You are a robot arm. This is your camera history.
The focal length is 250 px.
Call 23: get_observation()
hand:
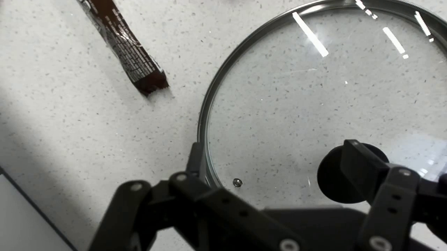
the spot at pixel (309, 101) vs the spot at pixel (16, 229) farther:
the spot at pixel (16, 229)
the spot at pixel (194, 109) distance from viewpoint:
269 mm
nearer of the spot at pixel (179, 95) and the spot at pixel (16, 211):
the spot at pixel (179, 95)
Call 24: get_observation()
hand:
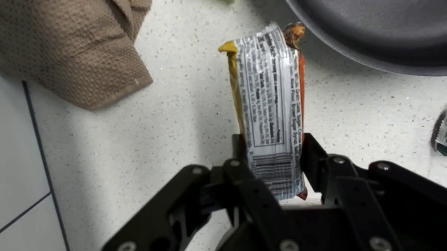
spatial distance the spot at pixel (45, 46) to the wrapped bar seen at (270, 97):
231 mm
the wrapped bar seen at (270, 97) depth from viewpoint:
145 mm
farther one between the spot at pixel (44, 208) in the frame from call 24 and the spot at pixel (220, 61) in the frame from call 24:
the spot at pixel (44, 208) in the frame from call 24
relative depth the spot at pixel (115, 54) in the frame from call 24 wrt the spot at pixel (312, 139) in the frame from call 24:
108 mm
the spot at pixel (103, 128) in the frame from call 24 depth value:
315 mm
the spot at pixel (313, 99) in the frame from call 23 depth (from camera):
258 mm
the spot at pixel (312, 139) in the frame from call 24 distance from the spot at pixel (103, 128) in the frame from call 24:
259 mm
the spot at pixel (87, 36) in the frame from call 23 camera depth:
247 mm
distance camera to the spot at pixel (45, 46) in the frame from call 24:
246 mm
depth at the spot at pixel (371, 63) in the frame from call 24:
196 mm
